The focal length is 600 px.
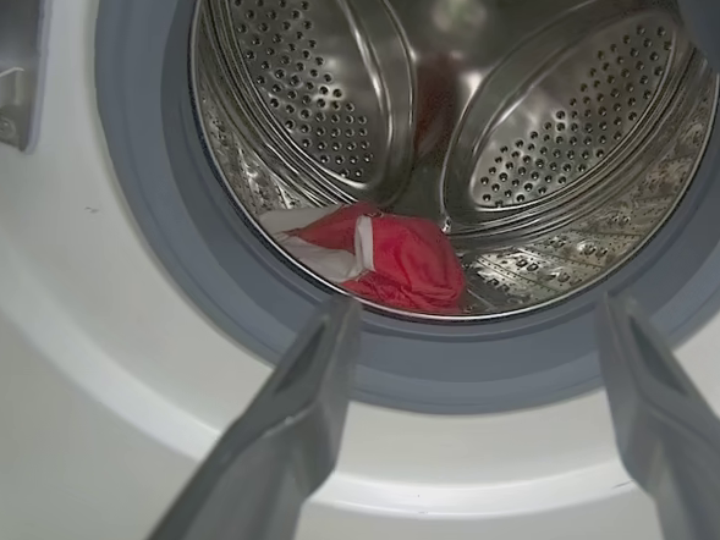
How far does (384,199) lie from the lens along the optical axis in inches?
29.41

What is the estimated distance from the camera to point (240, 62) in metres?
0.695

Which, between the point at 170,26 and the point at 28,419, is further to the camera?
the point at 28,419

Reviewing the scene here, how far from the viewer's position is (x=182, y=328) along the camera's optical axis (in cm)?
37.7

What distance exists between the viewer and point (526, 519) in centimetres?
40.6

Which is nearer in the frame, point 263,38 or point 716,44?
point 716,44

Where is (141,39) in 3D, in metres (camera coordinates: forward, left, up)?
(0.288, 0.095, 0.102)

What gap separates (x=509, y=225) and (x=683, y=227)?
39.7 cm

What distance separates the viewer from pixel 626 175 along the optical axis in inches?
26.48

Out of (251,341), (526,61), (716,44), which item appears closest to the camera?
(716,44)

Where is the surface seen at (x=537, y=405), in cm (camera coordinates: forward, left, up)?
(37.6, -11.3, -8.8)

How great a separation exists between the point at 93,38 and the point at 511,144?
503 millimetres

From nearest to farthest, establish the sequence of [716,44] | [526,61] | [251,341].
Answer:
[716,44] < [251,341] < [526,61]

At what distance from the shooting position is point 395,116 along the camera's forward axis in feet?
2.275

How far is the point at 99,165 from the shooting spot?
0.328 meters

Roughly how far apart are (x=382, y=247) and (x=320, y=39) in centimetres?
29.4

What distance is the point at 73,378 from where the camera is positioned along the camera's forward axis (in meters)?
0.382

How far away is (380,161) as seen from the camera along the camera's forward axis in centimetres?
73.0

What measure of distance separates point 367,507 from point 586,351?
187mm

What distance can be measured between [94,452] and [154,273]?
0.461ft

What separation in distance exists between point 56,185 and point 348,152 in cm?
43.2

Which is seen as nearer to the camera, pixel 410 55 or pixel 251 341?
pixel 251 341

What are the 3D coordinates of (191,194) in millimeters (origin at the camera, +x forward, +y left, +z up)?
(351, 89, 41)
